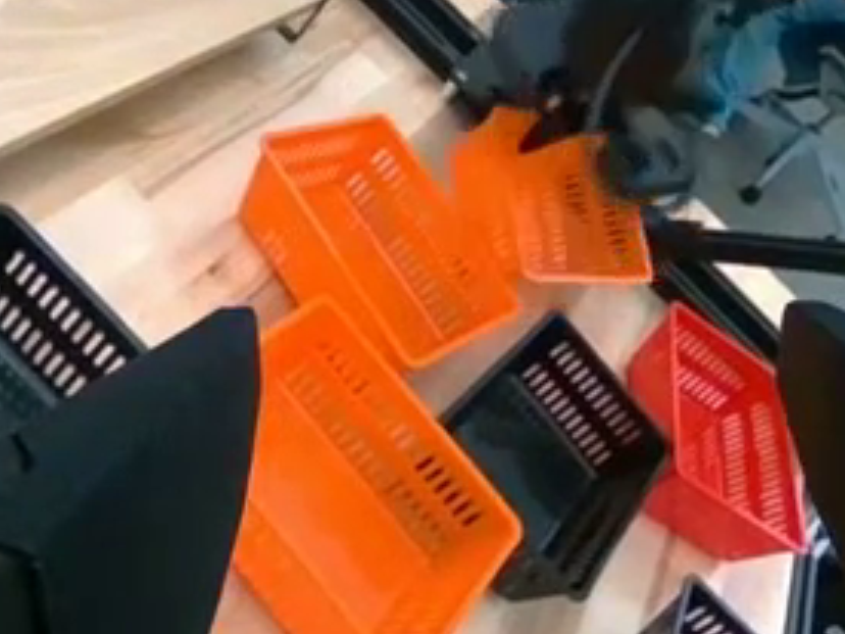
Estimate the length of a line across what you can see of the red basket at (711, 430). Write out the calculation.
Real size ≈ 16.9 cm
Edge pixels: (694, 310), (734, 558)
Size in pixels = √((734 − 694)² + (558 − 310)²) = 251 px
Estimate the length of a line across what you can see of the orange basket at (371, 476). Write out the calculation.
Real size ≈ 11.6 cm
Edge pixels: (248, 583), (435, 426)
Size in pixels = √((435 − 248)² + (583 − 426)²) = 244 px
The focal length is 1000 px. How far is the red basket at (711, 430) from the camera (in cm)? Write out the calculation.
Depth = focal length × real size ÷ size in pixels = 1000 × 16.9 ÷ 251 = 67.3 cm
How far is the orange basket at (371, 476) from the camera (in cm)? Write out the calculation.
Depth = focal length × real size ÷ size in pixels = 1000 × 11.6 ÷ 244 = 47.5 cm
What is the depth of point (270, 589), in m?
0.425
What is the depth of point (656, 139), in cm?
57.4
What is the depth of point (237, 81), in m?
0.655
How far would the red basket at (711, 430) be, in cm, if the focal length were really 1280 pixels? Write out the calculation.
Depth = focal length × real size ÷ size in pixels = 1280 × 16.9 ÷ 251 = 86.2 cm
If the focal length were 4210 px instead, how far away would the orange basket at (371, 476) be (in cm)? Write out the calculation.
Depth = focal length × real size ÷ size in pixels = 4210 × 11.6 ÷ 244 = 200.1 cm
